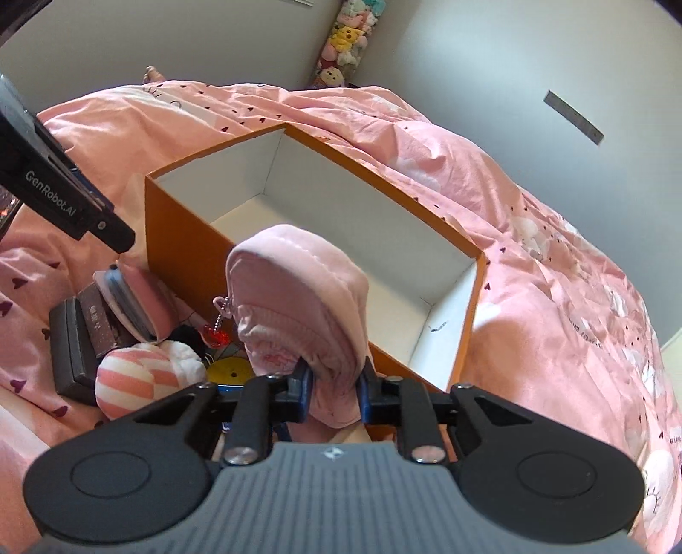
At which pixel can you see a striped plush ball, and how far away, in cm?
(132,379), 15.3 cm

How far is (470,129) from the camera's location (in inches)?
67.31

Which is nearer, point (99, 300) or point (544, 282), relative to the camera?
point (99, 300)

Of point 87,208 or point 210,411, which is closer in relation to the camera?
point 210,411

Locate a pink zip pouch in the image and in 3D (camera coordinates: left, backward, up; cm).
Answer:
(299, 307), at (1.3, -10.8, -0.7)

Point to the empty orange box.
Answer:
(179,226)

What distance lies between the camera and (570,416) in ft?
0.819

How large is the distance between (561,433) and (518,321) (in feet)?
1.152

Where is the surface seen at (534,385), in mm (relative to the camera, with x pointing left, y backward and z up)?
(-207, -277, -103)

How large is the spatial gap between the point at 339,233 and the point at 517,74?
1868 millimetres

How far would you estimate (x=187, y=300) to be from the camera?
286 mm

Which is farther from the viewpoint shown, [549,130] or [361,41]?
[361,41]

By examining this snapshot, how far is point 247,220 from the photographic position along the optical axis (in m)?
0.393

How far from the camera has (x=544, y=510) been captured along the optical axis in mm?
36

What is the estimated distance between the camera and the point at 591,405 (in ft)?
0.863

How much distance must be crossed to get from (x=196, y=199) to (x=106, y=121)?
0.538ft

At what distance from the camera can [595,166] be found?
1.350 meters

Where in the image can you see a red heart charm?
(218,337)

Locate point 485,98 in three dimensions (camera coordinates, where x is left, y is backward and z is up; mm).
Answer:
(-916, -1553, 1157)

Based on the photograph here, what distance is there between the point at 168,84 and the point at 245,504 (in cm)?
68.2

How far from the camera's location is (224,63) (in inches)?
51.03
